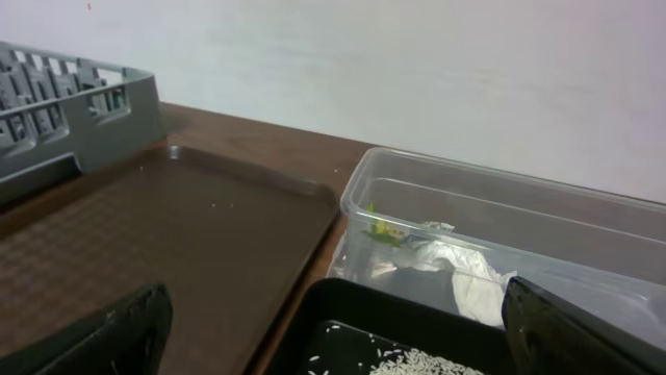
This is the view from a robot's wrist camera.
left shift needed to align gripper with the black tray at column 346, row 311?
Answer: no
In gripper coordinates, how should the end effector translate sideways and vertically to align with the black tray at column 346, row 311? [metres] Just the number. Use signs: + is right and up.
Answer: [0.012, -0.139]
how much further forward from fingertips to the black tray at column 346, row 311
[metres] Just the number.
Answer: 0.139
